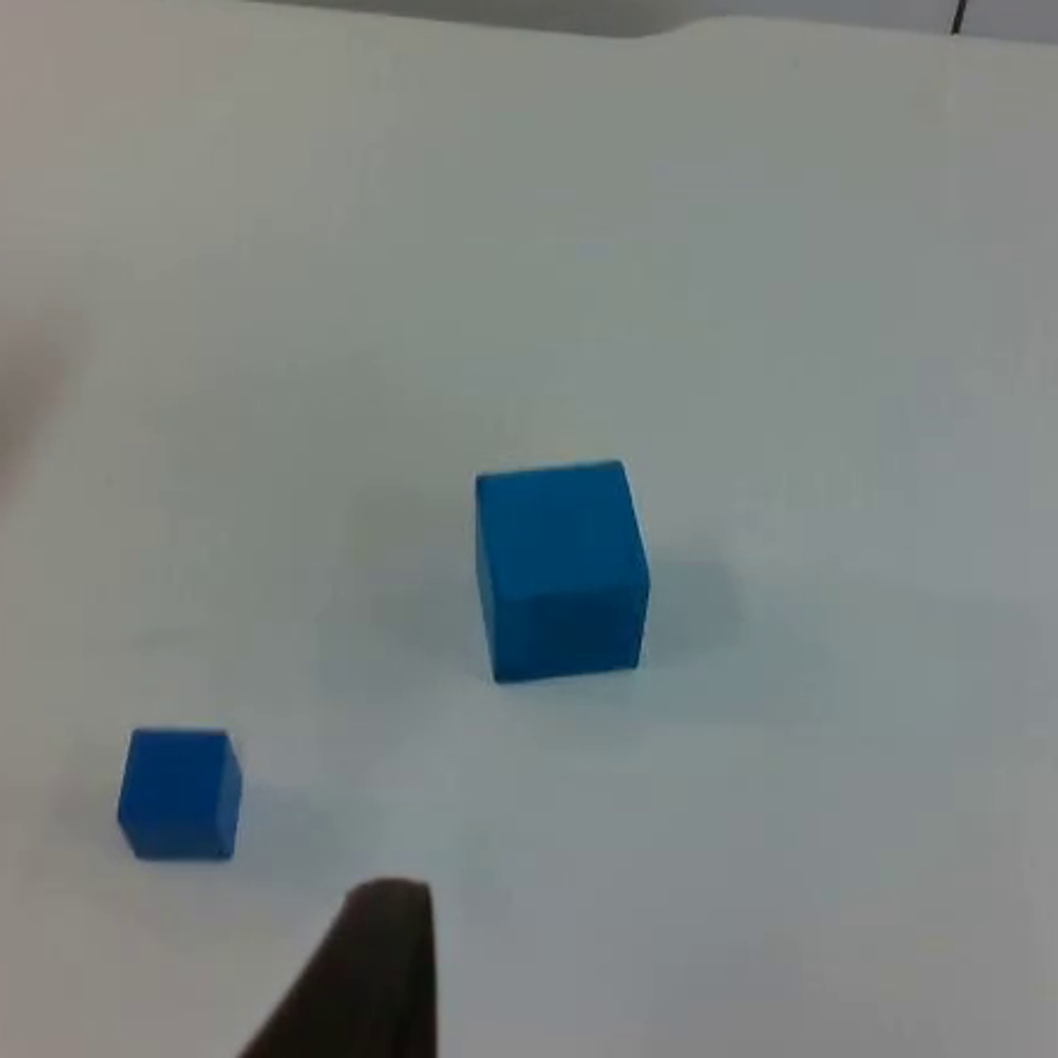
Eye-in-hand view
Question: Pushing the small cube at [181, 796] leftward: does that bring it nearer the image centre?
Answer: no

Question: Suppose the small cube at [181, 796] and the bigger cube at [564, 573] swapped positions. From the camera's view, which side of the bigger cube at [564, 573] would the small cube at [181, 796] sit on, left or right?
Answer: right

